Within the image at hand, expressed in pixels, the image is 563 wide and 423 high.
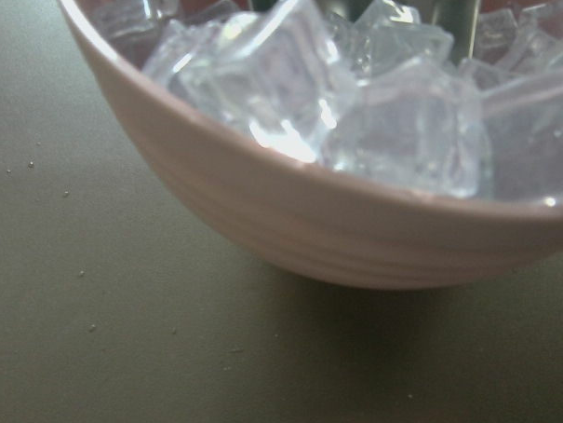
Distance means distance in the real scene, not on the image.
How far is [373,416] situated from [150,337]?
0.310 feet

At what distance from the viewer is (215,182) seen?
3.59 inches

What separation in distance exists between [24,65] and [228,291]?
203 mm

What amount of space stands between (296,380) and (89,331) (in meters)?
0.089

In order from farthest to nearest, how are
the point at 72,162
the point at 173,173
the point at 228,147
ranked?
the point at 72,162, the point at 173,173, the point at 228,147

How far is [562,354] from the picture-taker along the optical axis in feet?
0.566

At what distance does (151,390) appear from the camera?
17.0 cm

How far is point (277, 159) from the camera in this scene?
6.5 centimetres

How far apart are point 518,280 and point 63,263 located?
0.204 meters

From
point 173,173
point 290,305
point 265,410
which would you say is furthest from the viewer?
point 290,305

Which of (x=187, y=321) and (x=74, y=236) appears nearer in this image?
(x=187, y=321)

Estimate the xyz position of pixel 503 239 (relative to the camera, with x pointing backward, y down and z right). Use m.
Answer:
(-0.080, 0.005, 0.041)

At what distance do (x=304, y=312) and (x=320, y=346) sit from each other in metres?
0.015

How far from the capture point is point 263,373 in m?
0.172

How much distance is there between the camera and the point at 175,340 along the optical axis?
0.180 metres

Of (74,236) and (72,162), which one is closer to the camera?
(74,236)

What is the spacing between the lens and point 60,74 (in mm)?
265

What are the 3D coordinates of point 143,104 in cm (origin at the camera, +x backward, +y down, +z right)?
(-8.0, -2.0, -2.6)

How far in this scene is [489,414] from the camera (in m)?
0.162

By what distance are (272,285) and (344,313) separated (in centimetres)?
3.3

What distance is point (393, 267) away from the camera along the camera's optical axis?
0.316 ft

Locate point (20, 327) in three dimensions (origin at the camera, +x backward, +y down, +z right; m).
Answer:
(-0.185, 0.050, -0.112)

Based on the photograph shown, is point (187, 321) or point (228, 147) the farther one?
point (187, 321)
